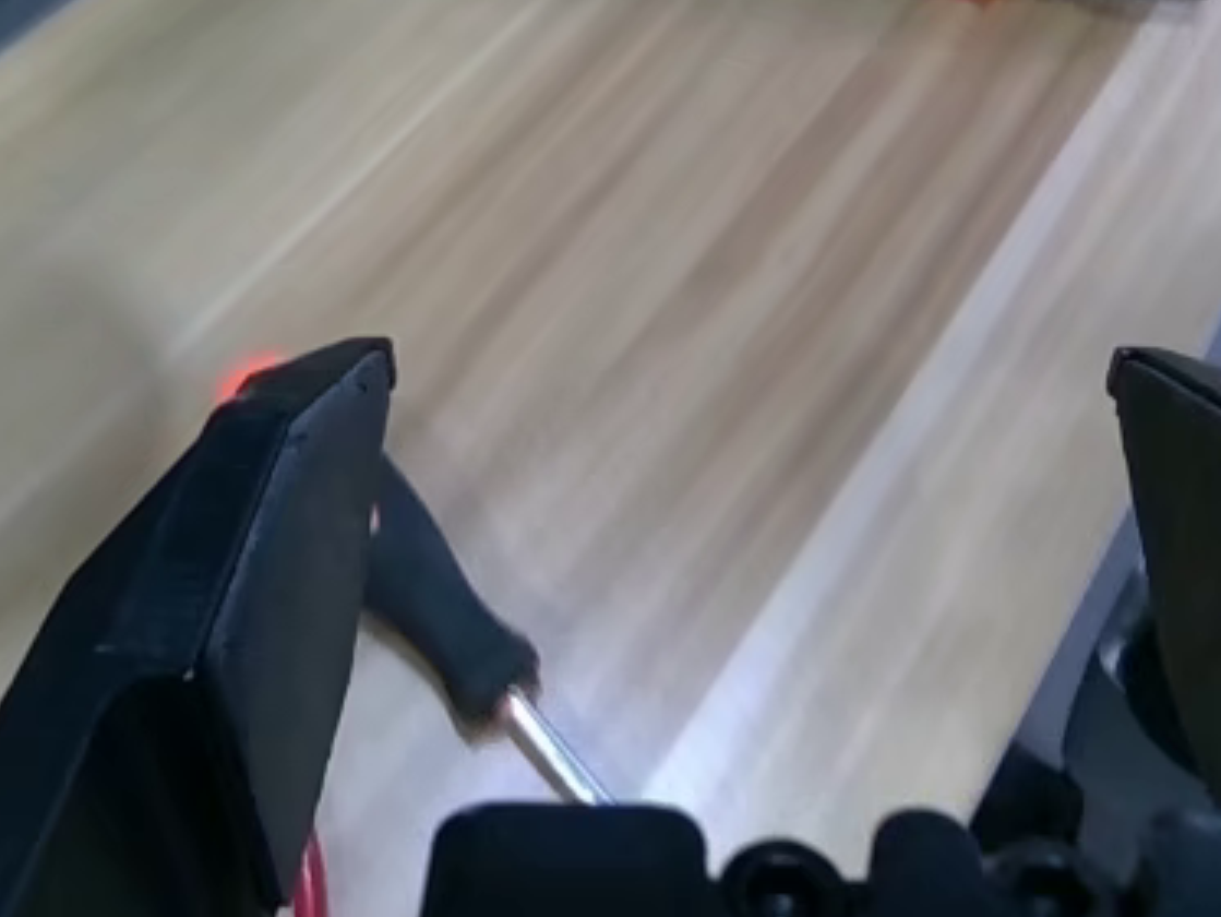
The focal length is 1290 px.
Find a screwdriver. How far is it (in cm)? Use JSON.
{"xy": [417, 594], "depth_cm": 24.4}
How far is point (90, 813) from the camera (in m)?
0.072
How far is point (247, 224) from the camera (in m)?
0.301
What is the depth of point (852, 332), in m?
0.294
